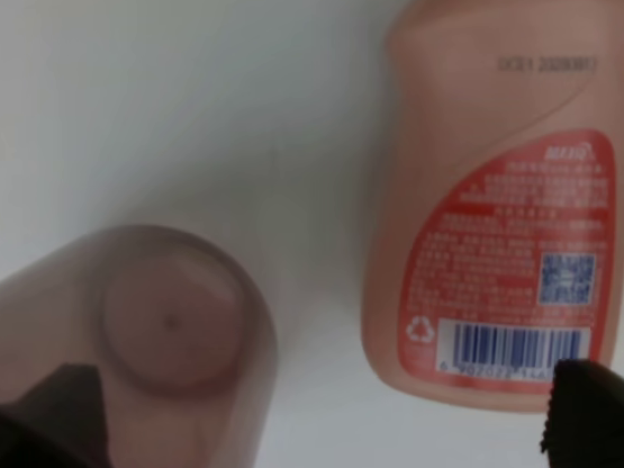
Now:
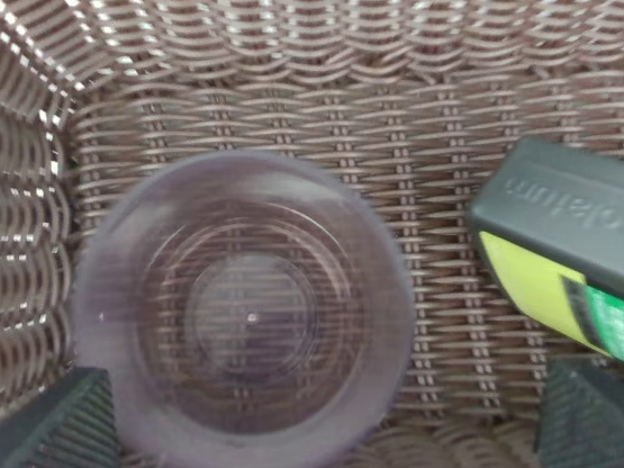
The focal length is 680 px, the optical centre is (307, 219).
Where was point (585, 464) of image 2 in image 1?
on the gripper
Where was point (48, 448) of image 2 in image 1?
on the gripper
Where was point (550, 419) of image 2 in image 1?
on the gripper
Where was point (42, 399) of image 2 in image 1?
on the gripper
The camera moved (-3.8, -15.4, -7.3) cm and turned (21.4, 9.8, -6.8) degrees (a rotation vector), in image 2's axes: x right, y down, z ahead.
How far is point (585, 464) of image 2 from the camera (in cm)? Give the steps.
Same point in image 1: it moves with the camera, so can't triangulate
Estimated depth ≈ 10.6 cm
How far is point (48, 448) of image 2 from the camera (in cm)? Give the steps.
Same point in image 1: it moves with the camera, so can't triangulate
Estimated depth ≈ 9.6 cm
